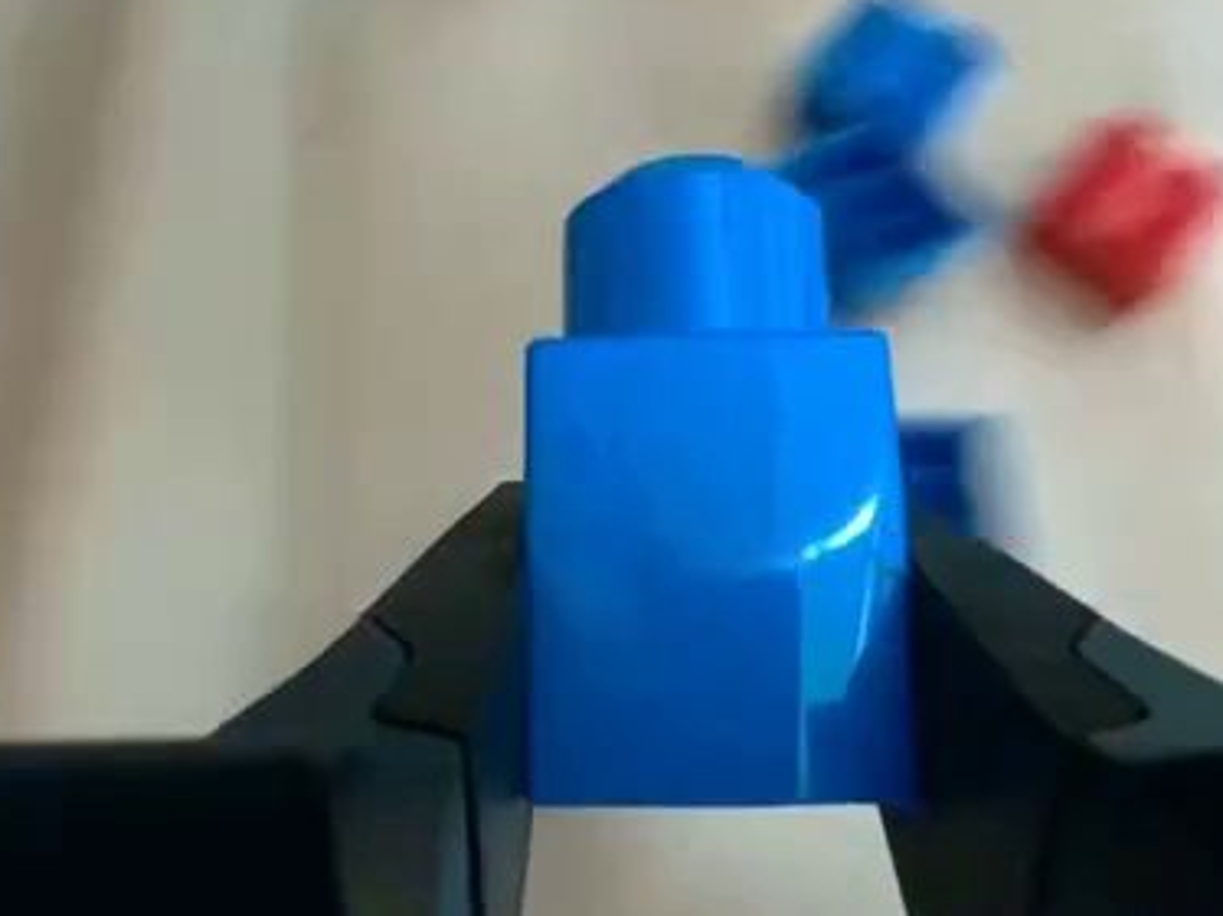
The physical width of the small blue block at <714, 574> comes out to 1.2 inches.
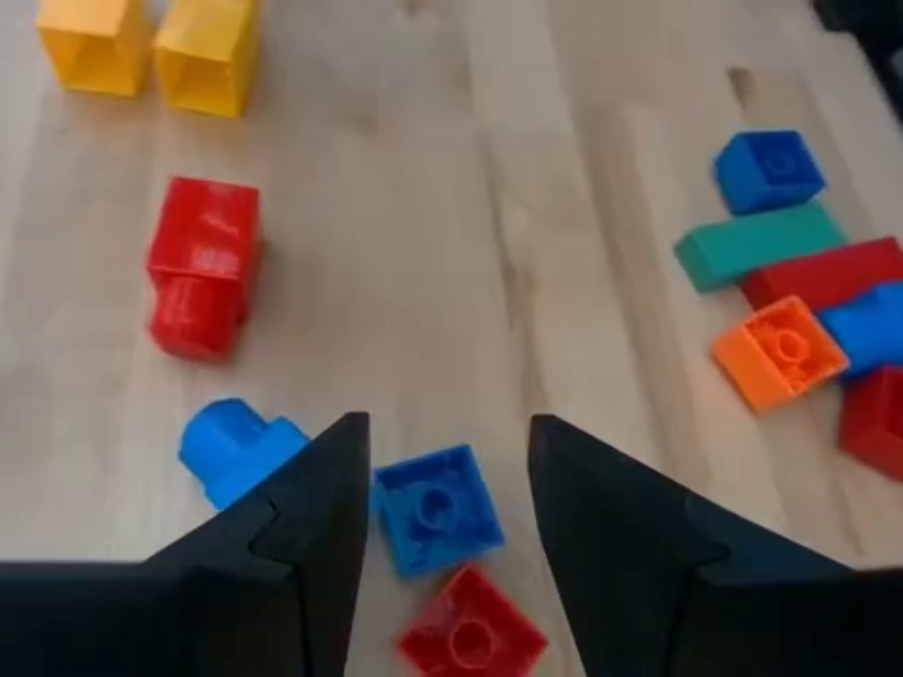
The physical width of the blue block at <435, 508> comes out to 1.3 inches.
